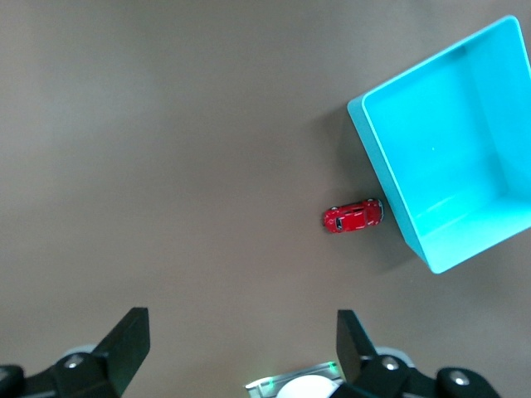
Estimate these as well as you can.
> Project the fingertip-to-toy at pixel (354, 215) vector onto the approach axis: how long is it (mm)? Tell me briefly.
361 millimeters more.
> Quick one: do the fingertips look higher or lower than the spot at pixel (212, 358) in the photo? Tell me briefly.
The fingertips are higher in the photo.
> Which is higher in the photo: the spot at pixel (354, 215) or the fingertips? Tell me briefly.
The spot at pixel (354, 215) is higher in the photo.
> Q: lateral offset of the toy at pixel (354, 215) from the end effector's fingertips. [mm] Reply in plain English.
157 millimeters right to line up with the toy at pixel (354, 215).
